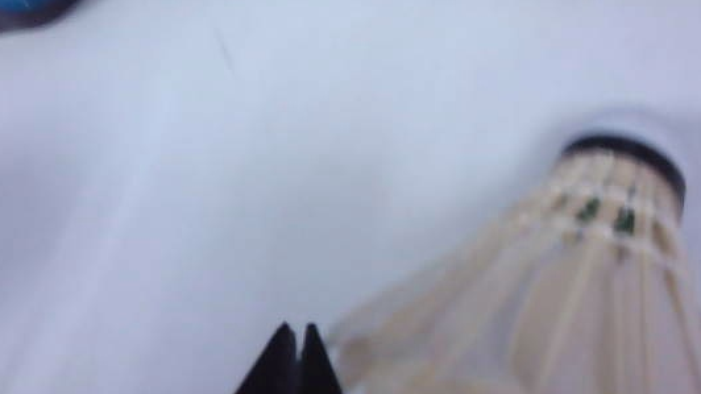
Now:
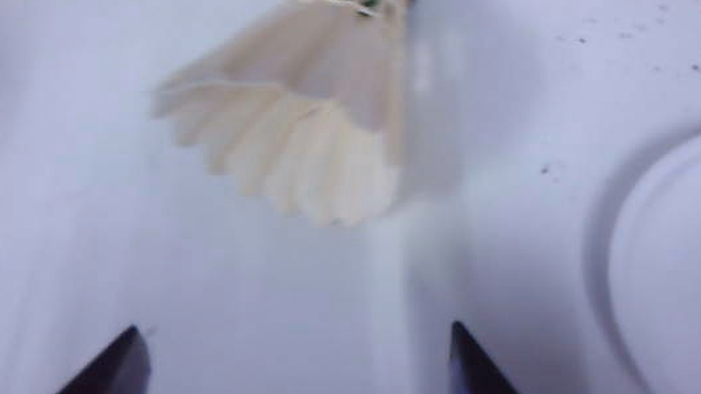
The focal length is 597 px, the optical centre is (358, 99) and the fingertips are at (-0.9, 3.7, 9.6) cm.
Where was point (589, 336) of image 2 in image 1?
out of view
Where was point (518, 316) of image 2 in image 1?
out of view
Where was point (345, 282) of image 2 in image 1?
out of view
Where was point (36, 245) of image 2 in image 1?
out of view
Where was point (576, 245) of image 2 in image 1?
out of view
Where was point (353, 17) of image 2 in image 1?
[616, 250]
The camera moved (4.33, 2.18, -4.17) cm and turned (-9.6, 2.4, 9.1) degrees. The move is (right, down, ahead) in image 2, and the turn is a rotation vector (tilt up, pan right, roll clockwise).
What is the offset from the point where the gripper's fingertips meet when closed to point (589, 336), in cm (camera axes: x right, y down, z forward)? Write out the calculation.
In image 1: out of view, so can't triangulate
Depth by eye ~ 13.1 cm
Right of the camera = (x - centre x) * depth / focal length = (589 - 358) * 13.1 / 597 = 5.1 cm
Down from the camera = (y - centre y) * depth / focal length = (336 - 99) * 13.1 / 597 = 5.2 cm
From the fingertips = (right, down, depth) - fingertips = (5.1, 5.2, 13.1) - (-0.9, 3.7, 9.6) = (6.0, 1.5, 3.5) cm
Between the fingers? no
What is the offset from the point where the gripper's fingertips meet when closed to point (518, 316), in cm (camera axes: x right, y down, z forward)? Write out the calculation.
In image 1: out of view, so can't triangulate
Depth by eye ~ 13.7 cm
Right of the camera = (x - centre x) * depth / focal length = (518 - 358) * 13.7 / 597 = 3.7 cm
Down from the camera = (y - centre y) * depth / focal length = (316 - 99) * 13.7 / 597 = 5.0 cm
From the fingertips = (right, down, depth) - fingertips = (3.7, 5.0, 13.7) - (-0.9, 3.7, 9.6) = (4.6, 1.3, 4.1) cm
Between the fingers? no
